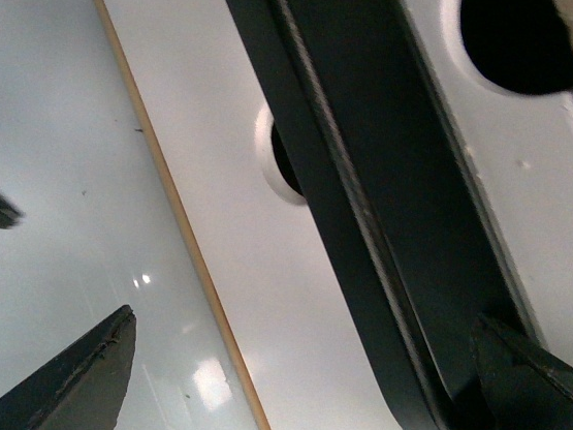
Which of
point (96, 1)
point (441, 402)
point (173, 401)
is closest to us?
point (441, 402)

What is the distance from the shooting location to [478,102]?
0.303 ft

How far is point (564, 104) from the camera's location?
8.1 cm

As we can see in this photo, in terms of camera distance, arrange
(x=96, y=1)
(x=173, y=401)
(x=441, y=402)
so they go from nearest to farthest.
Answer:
(x=441, y=402) → (x=173, y=401) → (x=96, y=1)

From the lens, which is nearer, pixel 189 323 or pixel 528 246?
pixel 528 246

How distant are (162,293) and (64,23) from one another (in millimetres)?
160

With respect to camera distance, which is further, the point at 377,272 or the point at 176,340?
the point at 176,340

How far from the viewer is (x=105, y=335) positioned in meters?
0.083

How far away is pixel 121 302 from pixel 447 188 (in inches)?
6.85

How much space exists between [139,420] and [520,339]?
18.1 cm

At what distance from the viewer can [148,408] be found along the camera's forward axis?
20.0 cm

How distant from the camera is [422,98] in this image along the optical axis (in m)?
0.094

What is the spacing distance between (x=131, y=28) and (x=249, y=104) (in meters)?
0.103

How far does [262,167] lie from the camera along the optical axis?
0.491 feet

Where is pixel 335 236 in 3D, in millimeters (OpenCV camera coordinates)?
(11, 5, 92)

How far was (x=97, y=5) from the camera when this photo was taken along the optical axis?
23.8 centimetres

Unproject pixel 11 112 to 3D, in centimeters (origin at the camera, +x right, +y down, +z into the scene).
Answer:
(-13.8, -5.2, 20.2)

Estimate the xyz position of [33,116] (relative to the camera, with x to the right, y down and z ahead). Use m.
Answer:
(-0.130, -0.051, 0.207)

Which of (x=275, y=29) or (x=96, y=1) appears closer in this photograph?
(x=275, y=29)

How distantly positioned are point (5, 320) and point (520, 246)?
20.3 cm

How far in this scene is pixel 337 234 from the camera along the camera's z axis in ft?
0.300

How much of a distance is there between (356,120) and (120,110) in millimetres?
185

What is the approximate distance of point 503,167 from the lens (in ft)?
0.300
